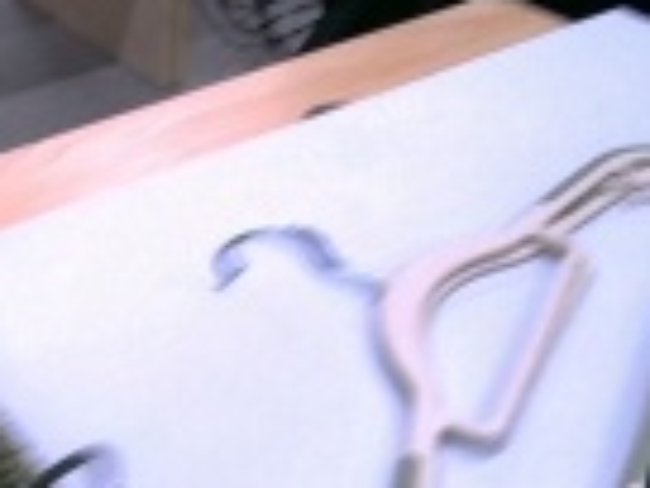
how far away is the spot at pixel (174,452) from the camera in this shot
Somewhere near 15.7 inches.

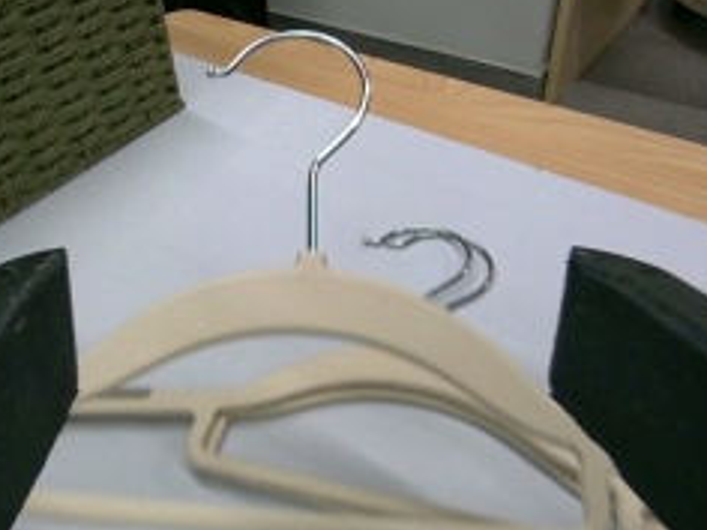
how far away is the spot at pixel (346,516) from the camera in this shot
Somewhere near 9.1 inches.

